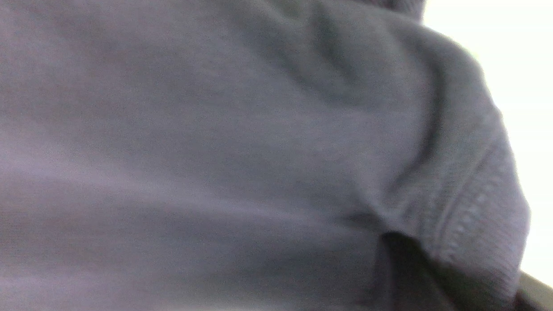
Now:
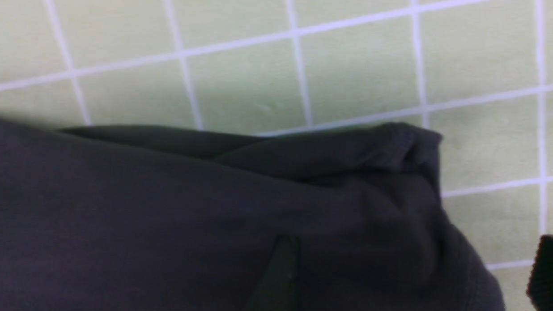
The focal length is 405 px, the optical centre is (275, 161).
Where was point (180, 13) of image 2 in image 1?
out of view
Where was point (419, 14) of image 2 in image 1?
out of view
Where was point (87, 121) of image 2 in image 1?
out of view
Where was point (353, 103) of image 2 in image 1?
out of view
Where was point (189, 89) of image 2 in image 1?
out of view
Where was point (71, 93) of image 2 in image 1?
out of view
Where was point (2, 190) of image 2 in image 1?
out of view
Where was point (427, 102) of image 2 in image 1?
out of view
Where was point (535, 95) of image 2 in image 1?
out of view
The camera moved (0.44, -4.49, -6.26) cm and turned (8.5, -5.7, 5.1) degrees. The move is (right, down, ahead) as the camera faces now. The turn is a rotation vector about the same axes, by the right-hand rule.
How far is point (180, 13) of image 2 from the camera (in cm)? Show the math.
Match in image 1: out of view, so can't triangulate
Depth by eye ≈ 16.3 cm
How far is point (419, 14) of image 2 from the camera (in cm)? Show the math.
Match in image 1: out of view, so can't triangulate
Depth by eye ≈ 15.9 cm
